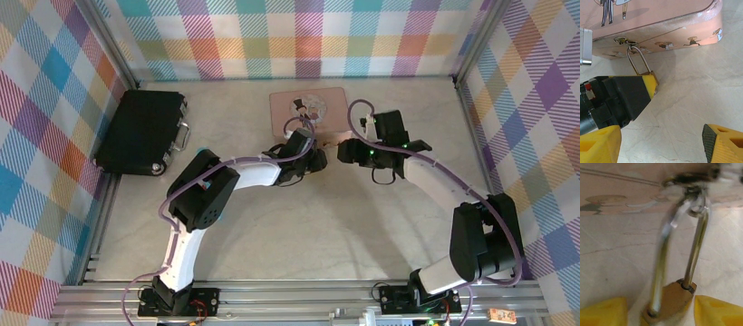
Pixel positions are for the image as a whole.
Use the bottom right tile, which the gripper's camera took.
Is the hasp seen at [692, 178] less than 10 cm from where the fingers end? Yes
